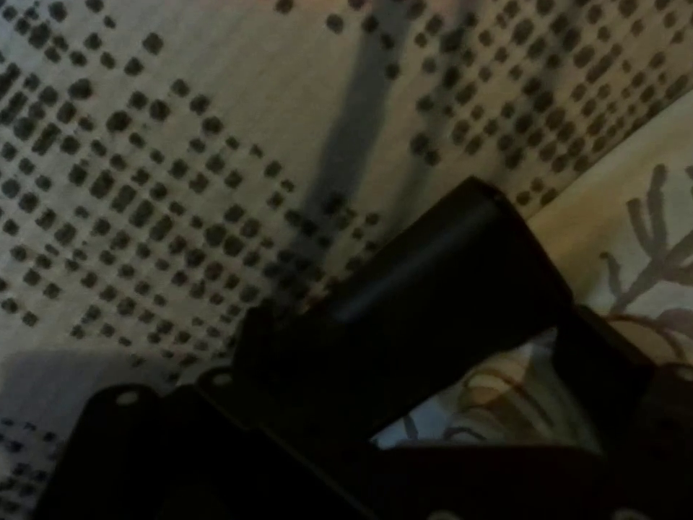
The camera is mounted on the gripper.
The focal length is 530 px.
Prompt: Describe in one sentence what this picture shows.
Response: A dim close-up shows dark gripper-like parts in front of pale fabric, some of it covered in dark dots and some printed with a plant-like design.

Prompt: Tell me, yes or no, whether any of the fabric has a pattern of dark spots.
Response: Yes, some of the pale fabric has dark spots on it.

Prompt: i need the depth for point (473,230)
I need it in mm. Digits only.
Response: 146

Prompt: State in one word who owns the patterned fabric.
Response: Unknown

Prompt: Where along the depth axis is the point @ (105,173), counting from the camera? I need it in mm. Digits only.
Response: 148

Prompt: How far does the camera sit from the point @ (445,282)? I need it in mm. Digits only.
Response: 152

